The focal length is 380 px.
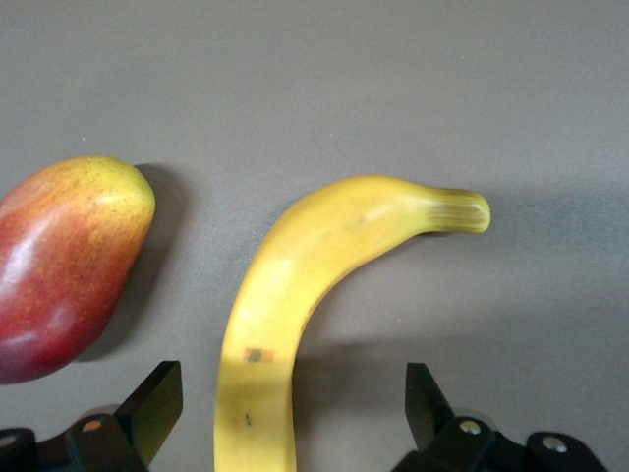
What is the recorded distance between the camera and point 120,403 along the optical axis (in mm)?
206

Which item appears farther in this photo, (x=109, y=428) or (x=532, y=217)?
(x=532, y=217)

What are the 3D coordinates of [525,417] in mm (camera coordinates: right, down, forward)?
(94, 81, 172)

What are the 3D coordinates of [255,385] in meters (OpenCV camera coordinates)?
(-0.025, 0.059, 0.153)

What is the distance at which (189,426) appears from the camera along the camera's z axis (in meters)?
0.199

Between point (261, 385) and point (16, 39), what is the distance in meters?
0.237

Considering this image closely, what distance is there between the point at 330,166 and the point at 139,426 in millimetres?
132

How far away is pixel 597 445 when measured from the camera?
0.547 feet

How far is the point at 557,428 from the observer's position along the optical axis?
169 mm

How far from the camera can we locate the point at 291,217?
15.7 centimetres

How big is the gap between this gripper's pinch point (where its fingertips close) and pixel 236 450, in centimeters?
3.5

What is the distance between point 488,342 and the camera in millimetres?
174

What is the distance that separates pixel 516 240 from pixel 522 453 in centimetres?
9.9

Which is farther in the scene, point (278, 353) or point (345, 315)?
point (345, 315)

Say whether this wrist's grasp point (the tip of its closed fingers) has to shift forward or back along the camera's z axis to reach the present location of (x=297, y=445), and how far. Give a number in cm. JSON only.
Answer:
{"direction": "forward", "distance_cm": 2.6}

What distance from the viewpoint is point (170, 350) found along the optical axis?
0.201 m

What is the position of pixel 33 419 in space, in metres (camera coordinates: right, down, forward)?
(-0.161, 0.101, 0.214)

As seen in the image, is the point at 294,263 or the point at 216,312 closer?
the point at 294,263

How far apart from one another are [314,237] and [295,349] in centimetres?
4.8

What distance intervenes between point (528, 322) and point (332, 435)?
107 millimetres

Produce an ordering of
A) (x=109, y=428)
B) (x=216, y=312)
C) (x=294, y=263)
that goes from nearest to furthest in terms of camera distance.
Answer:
(x=109, y=428) → (x=294, y=263) → (x=216, y=312)

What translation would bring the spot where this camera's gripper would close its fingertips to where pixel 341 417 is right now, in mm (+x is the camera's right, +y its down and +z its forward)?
(22, 25, 22)

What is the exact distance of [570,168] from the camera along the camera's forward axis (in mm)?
168

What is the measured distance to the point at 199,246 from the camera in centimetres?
19.8

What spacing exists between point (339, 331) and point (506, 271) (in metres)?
0.083

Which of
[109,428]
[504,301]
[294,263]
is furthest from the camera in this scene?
[504,301]

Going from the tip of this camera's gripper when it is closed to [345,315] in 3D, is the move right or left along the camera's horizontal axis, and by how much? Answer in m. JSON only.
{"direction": "right", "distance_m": 0.024}
